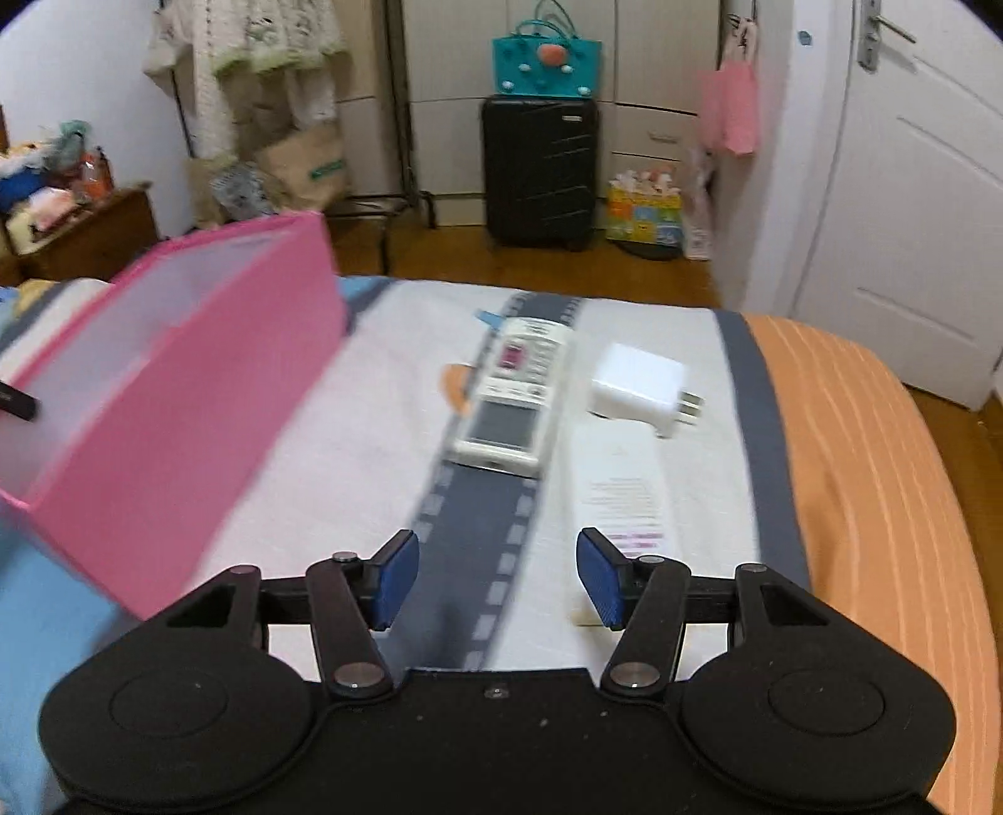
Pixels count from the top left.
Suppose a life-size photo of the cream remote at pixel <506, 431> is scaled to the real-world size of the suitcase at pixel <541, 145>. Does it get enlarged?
Yes.
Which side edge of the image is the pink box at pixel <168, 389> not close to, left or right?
Right.
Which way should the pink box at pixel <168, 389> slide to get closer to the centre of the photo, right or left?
Right.
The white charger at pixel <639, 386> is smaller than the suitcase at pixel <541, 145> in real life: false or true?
True.
